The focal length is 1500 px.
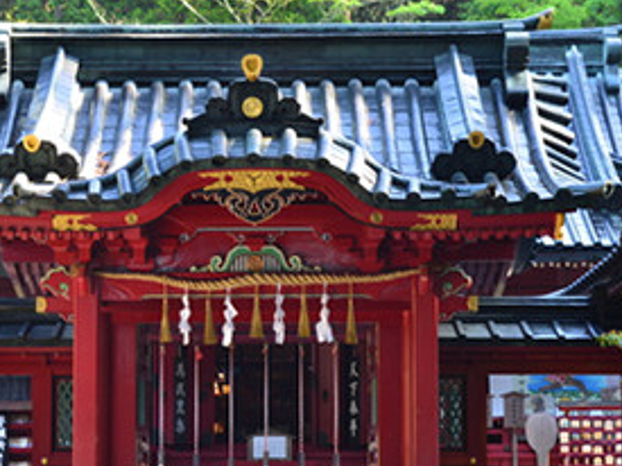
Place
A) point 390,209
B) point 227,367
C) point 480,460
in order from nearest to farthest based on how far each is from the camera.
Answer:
1. point 390,209
2. point 480,460
3. point 227,367

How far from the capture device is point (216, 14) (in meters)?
34.8

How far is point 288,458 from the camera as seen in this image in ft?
58.7

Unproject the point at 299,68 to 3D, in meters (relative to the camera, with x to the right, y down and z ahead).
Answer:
(-0.13, -1.81, 16.69)

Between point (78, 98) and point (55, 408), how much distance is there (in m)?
3.33

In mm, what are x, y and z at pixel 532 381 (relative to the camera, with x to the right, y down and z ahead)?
(3364, 2253, 22828)

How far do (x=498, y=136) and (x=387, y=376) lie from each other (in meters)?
2.96

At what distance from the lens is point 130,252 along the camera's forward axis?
13931mm

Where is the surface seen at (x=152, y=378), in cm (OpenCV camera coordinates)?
(-196, 180, 1839)

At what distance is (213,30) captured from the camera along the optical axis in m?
17.0

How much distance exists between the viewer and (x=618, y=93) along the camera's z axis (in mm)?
19252

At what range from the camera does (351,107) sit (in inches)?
633

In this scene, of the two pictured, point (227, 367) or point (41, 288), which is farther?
point (227, 367)

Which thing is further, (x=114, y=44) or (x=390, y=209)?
(x=114, y=44)

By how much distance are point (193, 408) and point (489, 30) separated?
19.6 ft

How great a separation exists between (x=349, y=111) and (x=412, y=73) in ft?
3.58

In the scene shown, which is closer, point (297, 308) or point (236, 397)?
point (297, 308)

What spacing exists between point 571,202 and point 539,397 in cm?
961

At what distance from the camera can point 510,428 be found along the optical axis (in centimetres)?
2216

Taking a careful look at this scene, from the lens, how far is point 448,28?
1660 centimetres

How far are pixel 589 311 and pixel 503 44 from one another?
3.07 metres

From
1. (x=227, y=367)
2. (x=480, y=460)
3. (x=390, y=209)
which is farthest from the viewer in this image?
(x=227, y=367)

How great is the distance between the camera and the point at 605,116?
1888 centimetres
